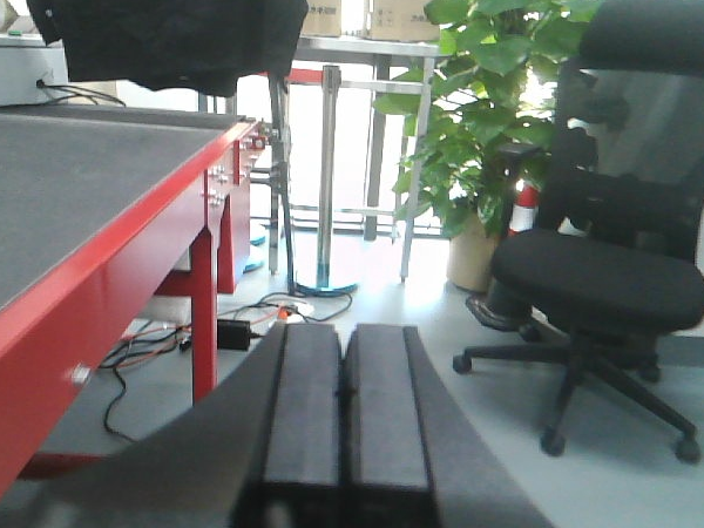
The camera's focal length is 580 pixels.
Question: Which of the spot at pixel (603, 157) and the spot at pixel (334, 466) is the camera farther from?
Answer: The spot at pixel (603, 157).

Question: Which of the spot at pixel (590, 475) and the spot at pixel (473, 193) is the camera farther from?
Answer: The spot at pixel (473, 193).

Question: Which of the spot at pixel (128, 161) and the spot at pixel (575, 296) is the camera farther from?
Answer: The spot at pixel (575, 296).

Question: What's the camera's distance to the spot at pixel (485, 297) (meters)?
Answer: 2.31 m.

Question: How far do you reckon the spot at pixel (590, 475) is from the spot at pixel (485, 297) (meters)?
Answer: 0.95 m.

